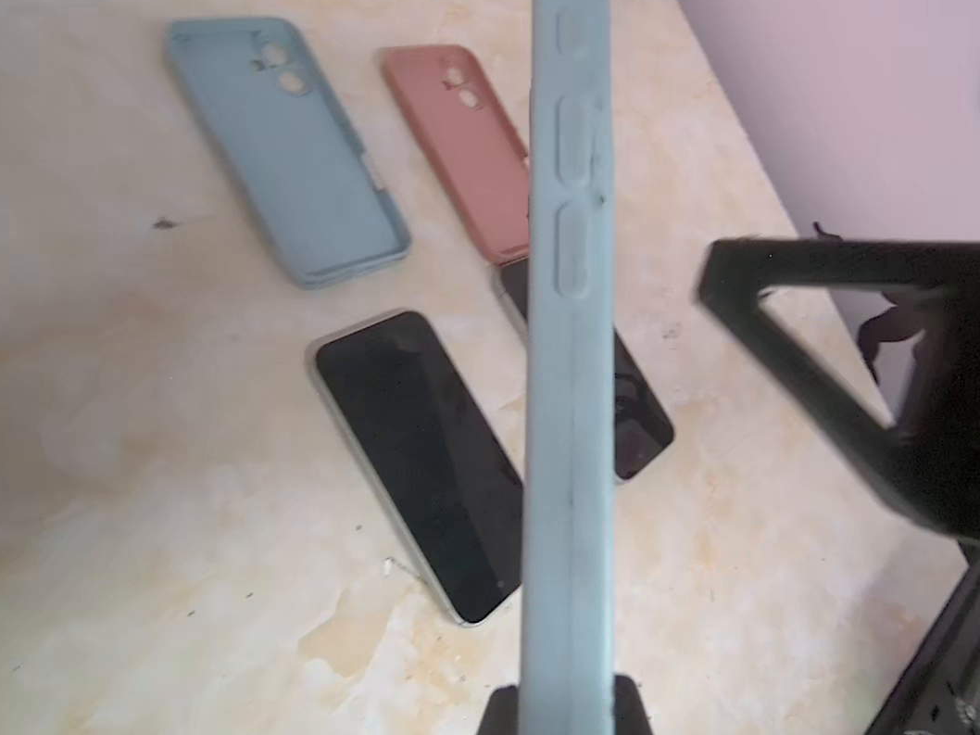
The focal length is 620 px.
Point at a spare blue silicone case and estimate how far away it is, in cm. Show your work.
Pixel: (284, 147)
Edges: (215, 18), (359, 274)
Size in the image = √((359 - 215)² + (274 - 18)²) = 294 px
True size ≈ 15.5 cm
Distance from the camera = focal length × true size / size in the image = 620 × 15.5 / 294 = 32.7 cm
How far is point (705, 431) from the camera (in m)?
0.450
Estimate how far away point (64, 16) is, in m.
0.296
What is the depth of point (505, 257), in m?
0.394
